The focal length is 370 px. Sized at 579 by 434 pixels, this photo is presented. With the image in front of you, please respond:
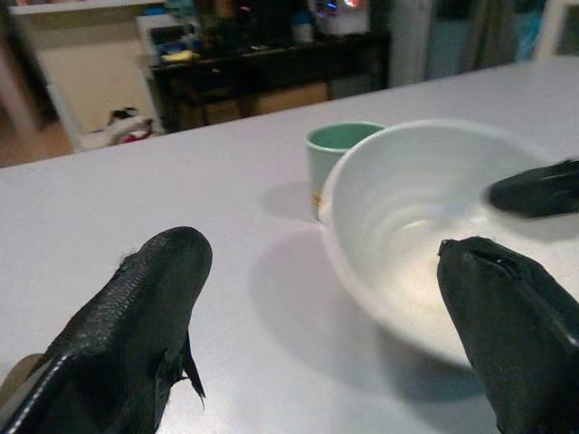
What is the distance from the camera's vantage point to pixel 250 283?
11.16 inches

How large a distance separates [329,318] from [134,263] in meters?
0.197

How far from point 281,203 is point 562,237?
248mm

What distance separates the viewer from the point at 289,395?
205 millimetres

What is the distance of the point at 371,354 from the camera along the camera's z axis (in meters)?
0.227

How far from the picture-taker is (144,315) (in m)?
0.066

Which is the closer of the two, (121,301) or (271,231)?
(121,301)

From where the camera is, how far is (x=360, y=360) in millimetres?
225

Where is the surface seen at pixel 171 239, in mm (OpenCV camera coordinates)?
(-28, 5, 84)

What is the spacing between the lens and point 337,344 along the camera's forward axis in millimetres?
235

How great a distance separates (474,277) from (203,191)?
15.14 inches

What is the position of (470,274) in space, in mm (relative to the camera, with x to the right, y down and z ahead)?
(41, 13, 84)

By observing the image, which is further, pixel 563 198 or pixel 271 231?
pixel 271 231

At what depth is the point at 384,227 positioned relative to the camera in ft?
0.840

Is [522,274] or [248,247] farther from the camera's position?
[248,247]

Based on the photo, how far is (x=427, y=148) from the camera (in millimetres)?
257

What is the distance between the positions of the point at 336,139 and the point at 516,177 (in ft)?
0.608

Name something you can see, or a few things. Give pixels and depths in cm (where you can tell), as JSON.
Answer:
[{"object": "green cup", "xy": [339, 154]}, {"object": "bowl", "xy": [426, 235], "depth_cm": 25.7}]
